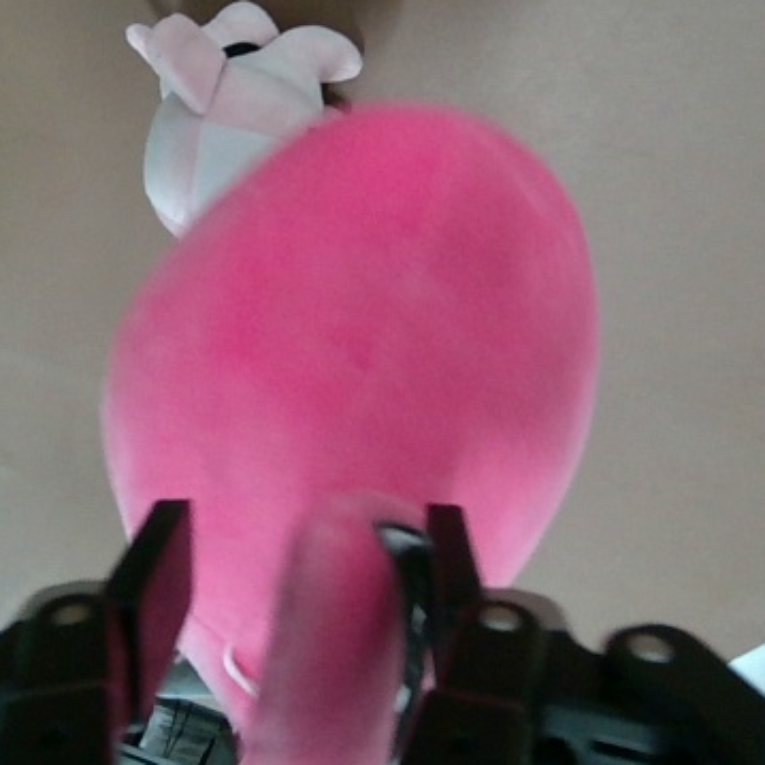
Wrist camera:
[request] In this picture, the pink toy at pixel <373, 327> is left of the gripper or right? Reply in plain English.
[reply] To center on the pink toy at pixel <373, 327>, the arm must translate right.
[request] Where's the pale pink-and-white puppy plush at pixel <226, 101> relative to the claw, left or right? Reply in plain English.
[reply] From the hand's current position, the pale pink-and-white puppy plush at pixel <226, 101> is to the left.
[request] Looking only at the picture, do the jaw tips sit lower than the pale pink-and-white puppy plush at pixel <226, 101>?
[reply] Yes.
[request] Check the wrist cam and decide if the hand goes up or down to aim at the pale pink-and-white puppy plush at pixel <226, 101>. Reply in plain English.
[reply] To point straight at the pale pink-and-white puppy plush at pixel <226, 101>, the robot's hand shifts in its camera picture up.
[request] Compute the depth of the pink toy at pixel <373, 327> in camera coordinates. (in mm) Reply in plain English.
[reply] Measured from the camera, the pink toy at pixel <373, 327> is 189 millimetres away.
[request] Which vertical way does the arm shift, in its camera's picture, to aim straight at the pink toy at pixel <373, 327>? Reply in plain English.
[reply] The gripper, to aim squarely at the pink toy at pixel <373, 327>, must move in the image up.
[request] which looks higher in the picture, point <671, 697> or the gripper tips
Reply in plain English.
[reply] In the picture, the gripper tips appear higher than point <671, 697>.
